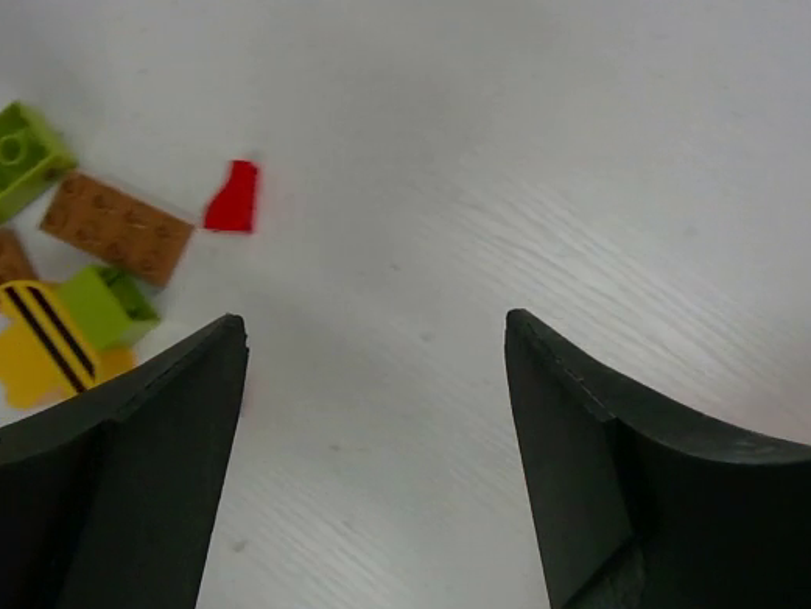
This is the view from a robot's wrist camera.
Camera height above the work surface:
11.0in.
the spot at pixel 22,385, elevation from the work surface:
1.2in.
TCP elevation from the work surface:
5.1in.
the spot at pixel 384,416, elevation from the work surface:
0.0in.
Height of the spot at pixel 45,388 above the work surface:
1.2in.
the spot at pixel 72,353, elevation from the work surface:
1.2in.
